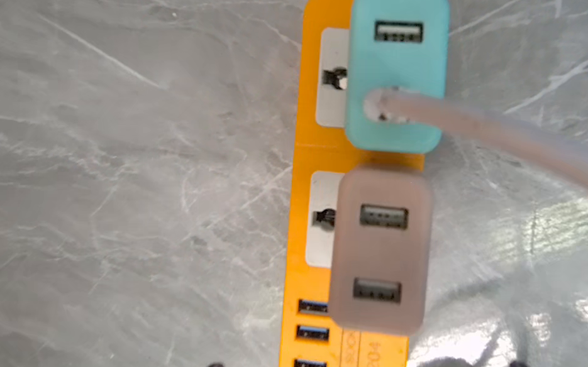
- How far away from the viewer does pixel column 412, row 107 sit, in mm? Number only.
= 99
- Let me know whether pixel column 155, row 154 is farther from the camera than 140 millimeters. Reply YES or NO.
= YES
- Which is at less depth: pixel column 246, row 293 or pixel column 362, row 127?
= pixel column 362, row 127
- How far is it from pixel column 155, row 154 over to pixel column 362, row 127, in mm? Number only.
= 127
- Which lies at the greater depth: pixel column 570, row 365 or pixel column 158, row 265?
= pixel column 158, row 265
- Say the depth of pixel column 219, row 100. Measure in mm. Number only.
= 197
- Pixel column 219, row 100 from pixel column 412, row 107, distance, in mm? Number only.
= 117
